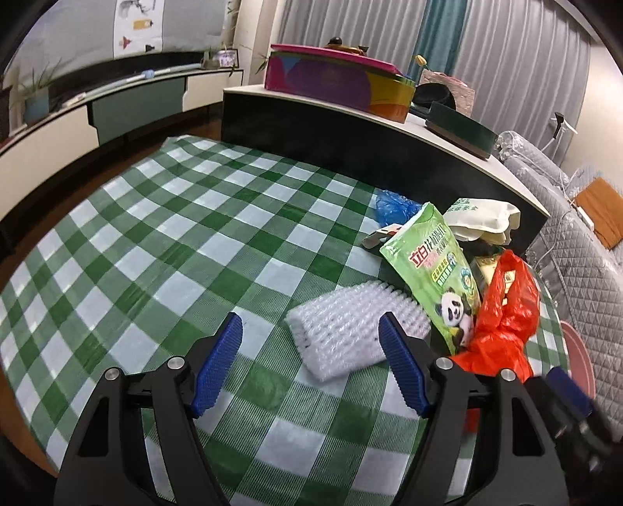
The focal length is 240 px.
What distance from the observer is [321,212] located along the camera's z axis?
26.8 cm

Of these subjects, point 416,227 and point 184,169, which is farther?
point 184,169

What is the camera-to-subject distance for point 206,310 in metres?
0.156

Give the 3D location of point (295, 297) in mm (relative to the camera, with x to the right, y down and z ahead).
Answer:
(-12, 34, 181)

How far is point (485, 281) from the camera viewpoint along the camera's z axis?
212 millimetres

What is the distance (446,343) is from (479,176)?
24.3cm

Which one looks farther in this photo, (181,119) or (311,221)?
(181,119)

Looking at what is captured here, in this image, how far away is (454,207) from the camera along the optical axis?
27.5cm

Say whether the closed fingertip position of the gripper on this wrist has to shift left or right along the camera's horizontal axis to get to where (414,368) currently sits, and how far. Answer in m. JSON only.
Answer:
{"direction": "right", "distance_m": 0.037}

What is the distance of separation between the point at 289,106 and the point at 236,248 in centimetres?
23.9

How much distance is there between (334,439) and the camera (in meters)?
0.111

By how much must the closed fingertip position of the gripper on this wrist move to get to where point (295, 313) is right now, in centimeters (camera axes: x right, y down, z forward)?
(-0.9, 0.1, 0.8)

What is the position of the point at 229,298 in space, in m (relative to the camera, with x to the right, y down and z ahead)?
(-0.061, 0.033, 0.168)

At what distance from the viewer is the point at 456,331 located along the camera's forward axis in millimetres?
159

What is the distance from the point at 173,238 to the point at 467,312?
0.888 ft

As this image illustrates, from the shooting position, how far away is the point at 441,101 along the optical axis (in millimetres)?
522

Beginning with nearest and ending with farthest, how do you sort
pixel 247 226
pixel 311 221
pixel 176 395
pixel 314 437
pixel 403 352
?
pixel 176 395 → pixel 403 352 → pixel 314 437 → pixel 247 226 → pixel 311 221

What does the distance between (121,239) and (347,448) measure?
0.255 m

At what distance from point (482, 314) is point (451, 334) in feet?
0.099

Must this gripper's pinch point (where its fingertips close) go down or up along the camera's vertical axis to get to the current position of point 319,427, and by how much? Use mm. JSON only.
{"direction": "down", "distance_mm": 69}

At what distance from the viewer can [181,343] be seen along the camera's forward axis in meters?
0.134

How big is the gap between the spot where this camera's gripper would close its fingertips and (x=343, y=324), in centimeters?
2.1

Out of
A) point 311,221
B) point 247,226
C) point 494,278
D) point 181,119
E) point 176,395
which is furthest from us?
point 181,119

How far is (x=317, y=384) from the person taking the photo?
0.445 feet

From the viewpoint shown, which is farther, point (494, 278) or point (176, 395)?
point (494, 278)

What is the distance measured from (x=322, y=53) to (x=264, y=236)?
28.0cm

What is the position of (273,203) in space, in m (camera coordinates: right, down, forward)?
(-0.043, -0.056, 0.264)
